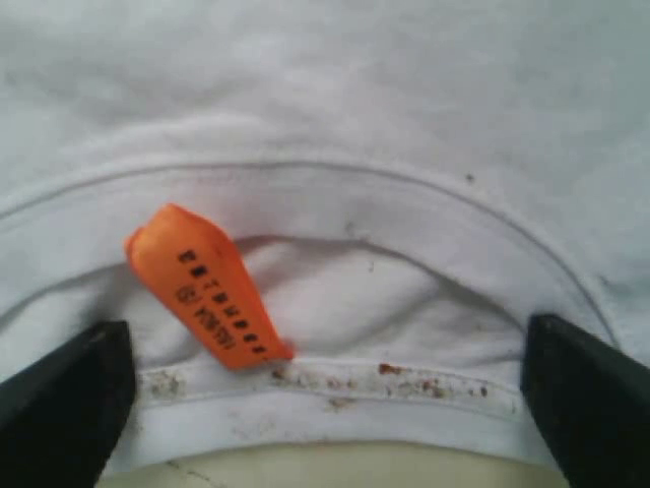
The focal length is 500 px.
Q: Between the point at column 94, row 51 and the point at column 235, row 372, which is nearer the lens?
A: The point at column 94, row 51
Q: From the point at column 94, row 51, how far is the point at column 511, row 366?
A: 112 millimeters
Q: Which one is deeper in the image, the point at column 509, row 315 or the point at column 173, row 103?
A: The point at column 509, row 315
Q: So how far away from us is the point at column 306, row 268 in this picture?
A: 110 millimeters
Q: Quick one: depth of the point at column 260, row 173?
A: 99 millimeters
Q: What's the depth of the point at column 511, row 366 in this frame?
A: 122 millimeters
